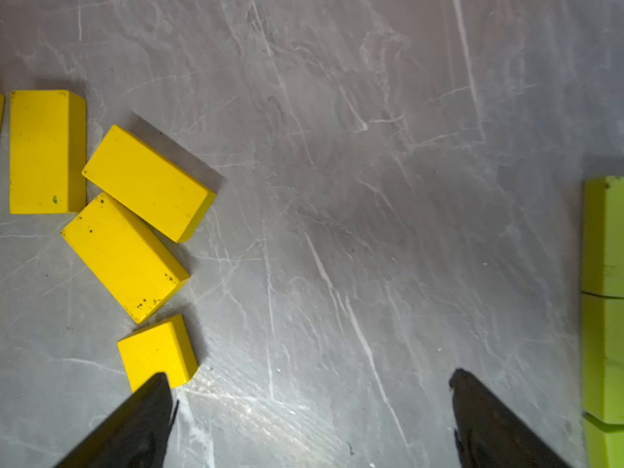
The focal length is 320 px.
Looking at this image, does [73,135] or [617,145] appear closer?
[73,135]

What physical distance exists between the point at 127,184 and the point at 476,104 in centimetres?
20.1

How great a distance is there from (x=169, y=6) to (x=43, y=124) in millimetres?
92

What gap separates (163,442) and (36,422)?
14.6 centimetres

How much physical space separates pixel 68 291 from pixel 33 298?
0.019 metres

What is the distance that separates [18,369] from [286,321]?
0.149m

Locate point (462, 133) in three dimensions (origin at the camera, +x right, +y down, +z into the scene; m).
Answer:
(0.089, -0.056, 0.183)

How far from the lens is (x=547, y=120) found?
7.28 inches

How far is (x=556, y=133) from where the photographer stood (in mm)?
185

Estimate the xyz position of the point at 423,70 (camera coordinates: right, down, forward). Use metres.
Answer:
(0.066, -0.091, 0.182)

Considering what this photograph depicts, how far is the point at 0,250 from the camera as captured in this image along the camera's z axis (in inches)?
7.03

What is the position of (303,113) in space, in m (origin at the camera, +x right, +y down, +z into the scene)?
(-0.005, -0.066, 0.180)

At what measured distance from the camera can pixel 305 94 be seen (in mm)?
180

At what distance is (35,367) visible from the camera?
0.180 metres

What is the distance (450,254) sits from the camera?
185 mm

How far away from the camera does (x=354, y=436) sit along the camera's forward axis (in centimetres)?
18.6

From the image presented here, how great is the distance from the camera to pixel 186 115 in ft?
0.586

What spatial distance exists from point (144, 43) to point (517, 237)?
9.55 inches

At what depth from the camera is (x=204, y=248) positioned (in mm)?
181
